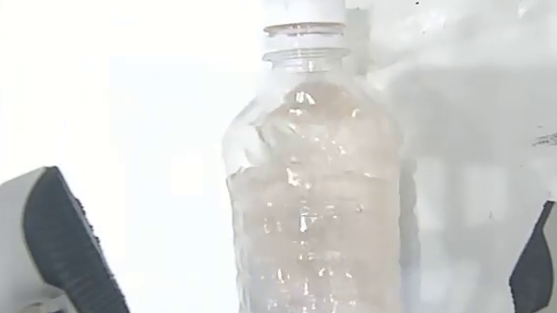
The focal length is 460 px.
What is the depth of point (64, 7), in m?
0.210
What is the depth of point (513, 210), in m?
0.197
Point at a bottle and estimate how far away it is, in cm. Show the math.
Location: (314, 149)
Endpoints: (234, 235), (399, 232)
Size in the image = sqrt((399 - 234)^2 + (235 - 232)^2) = 165 px
Real size: about 6.4 cm
Distance = focal length * real size / size in the image = 460 * 6.4 / 165 = 17.8 cm
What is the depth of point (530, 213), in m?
0.195
